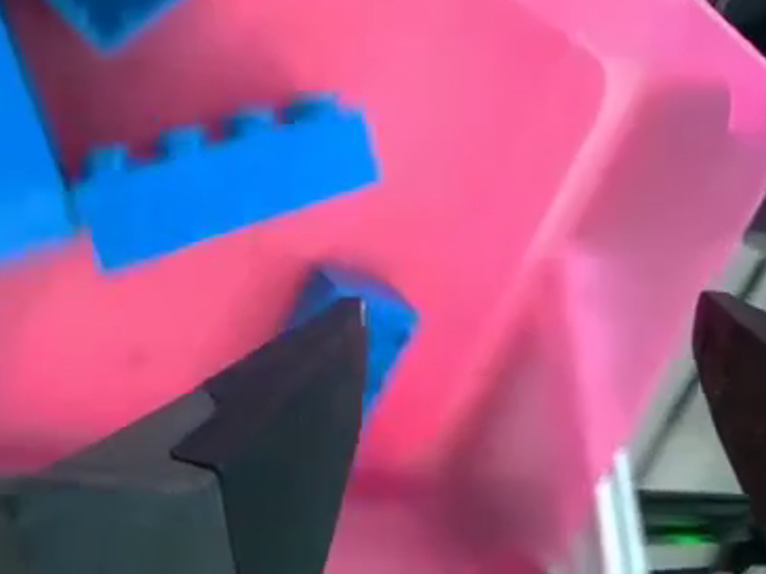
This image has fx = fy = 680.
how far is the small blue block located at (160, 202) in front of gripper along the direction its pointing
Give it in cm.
approximately 4.3 cm

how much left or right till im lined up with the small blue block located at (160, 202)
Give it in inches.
3.0 in left

